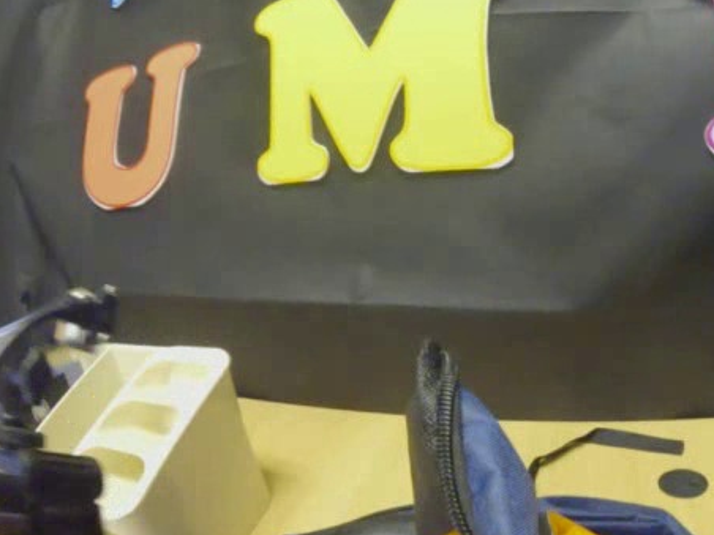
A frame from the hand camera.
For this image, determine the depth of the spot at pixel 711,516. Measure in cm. Its depth is about 37 centimetres.
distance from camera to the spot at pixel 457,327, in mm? It's about 622 millimetres away.
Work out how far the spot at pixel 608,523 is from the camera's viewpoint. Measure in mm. Estimated at 353 millimetres.
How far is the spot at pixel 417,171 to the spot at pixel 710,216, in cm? Best guess: 34 centimetres.
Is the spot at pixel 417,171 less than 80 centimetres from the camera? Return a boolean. true
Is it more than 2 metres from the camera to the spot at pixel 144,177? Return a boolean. false
